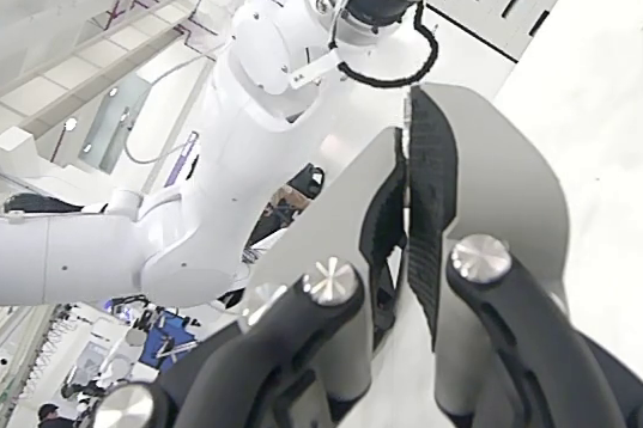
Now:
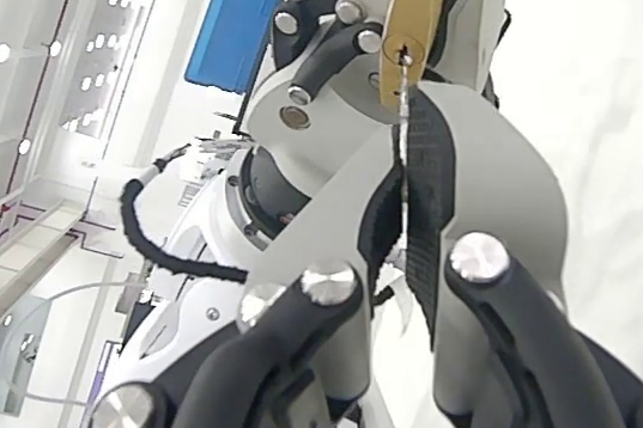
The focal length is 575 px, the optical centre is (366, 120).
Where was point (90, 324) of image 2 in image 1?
[182, 111]
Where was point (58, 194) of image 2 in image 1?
out of view
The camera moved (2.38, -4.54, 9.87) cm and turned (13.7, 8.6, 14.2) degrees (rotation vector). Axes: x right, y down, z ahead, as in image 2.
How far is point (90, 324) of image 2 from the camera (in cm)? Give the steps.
In image 1: (182, 111)
Lens distortion: too large to triangulate
Depth ≈ 543.0 cm
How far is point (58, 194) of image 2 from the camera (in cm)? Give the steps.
In image 1: out of view, so can't triangulate
Depth ≈ 579.9 cm
